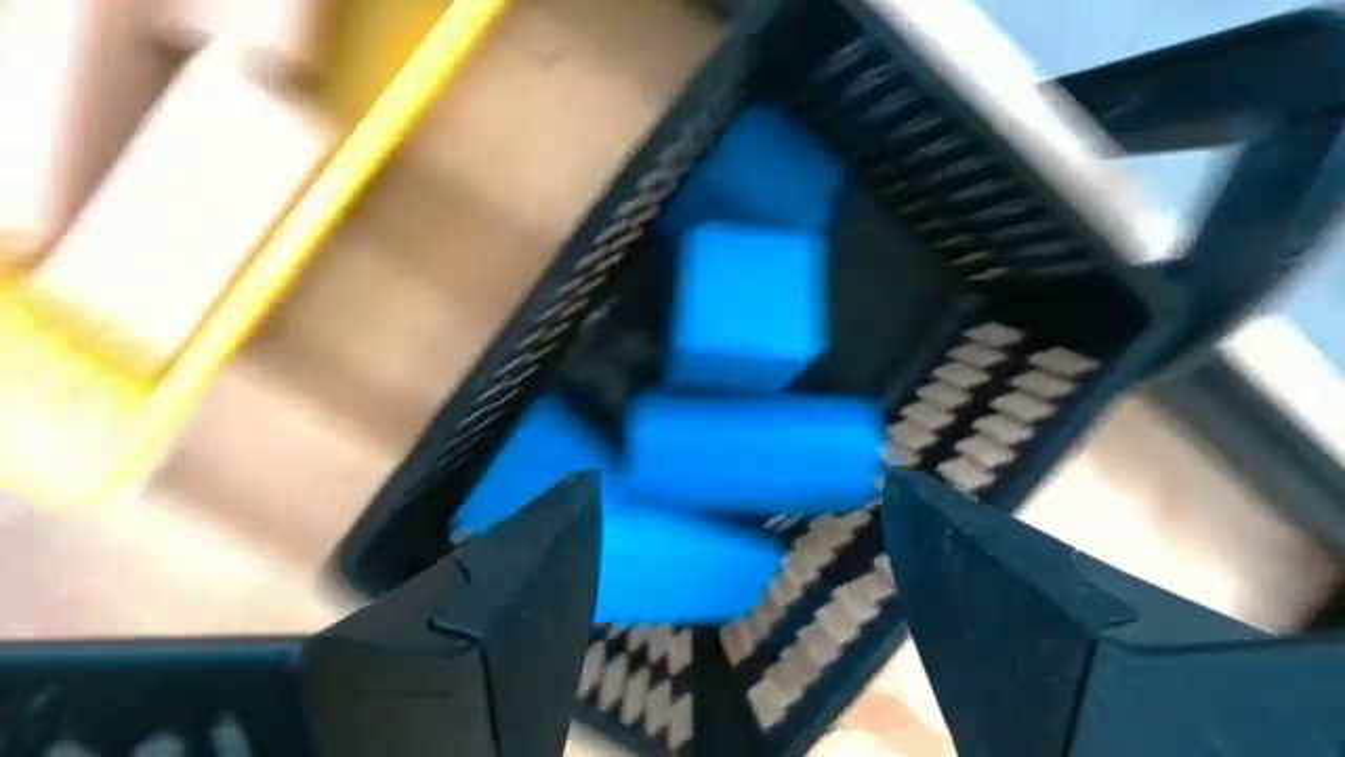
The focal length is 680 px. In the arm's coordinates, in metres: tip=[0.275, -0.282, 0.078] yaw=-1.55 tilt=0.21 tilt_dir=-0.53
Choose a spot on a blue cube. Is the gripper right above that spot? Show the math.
Blue cube: pixel (749, 301)
Spot straight below the gripper: (713, 440)
Error right in the picture ≈ 0.010 m
Error up in the picture ≈ 0.028 m
Picture right, in the arm's axes = (cos(yaw), sin(yaw)) = (cos(-1.55), sin(-1.55)) = (0.021, -1.000)
Picture up, in the arm's axes = (-sin(yaw), cos(yaw)) = (1.000, 0.021)
Move = error right * picture right + error up * picture up = 0.010 * (0.021, -1.000) + 0.028 * (1.000, 0.021) = (0.028, -0.009) m
New position = tip + move = (0.275, -0.282) + (0.028, -0.009) = (0.303, -0.291) m
Length of the move = sqrt(0.028^2 + (-0.009)^2) = 0.029 m
Lined up (within 0.02 m)? 0.029 >= 0.02, so no
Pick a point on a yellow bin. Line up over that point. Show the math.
Yellow bin: pixel (91, 419)
Spot straight below the gripper: (713, 440)
Error right in the picture ≈ -0.115 m
Error up in the picture ≈ 0.008 m
Picture right, in the arm's axes = (cos(yaw), sin(yaw)) = (cos(-1.55), sin(-1.55)) = (0.021, -1.000)
Picture up, in the arm's axes = (-sin(yaw), cos(yaw)) = (1.000, 0.021)
Move = error right * picture right + error up * picture up = -0.115 * (0.021, -1.000) + 0.008 * (1.000, 0.021) = (0.006, 0.115) m
New position = tip + move = (0.275, -0.282) + (0.006, 0.115) = (0.281, -0.167) m
Length of the move = sqrt(0.006^2 + 0.115^2) = 0.115 m
Lined up to begin with (within 0.02 m)? 0.115 >= 0.02, so no
